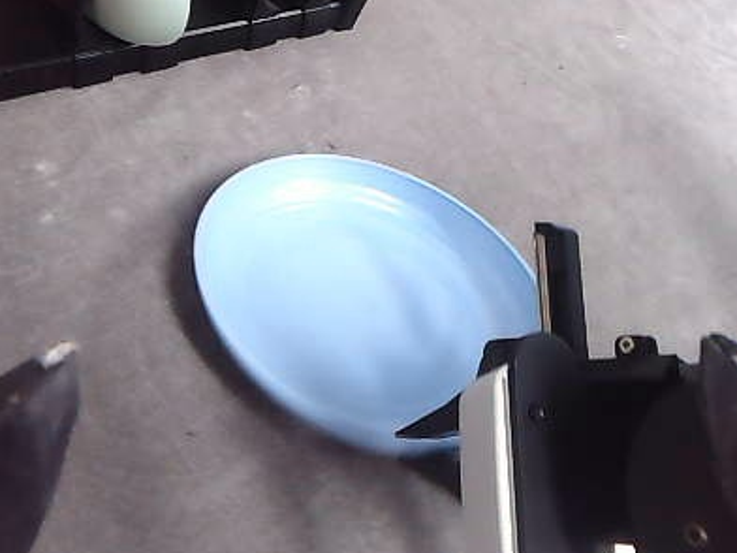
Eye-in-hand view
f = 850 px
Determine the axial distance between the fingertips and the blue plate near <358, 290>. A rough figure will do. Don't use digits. thirty-one centimetres
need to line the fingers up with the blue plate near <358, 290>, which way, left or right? left
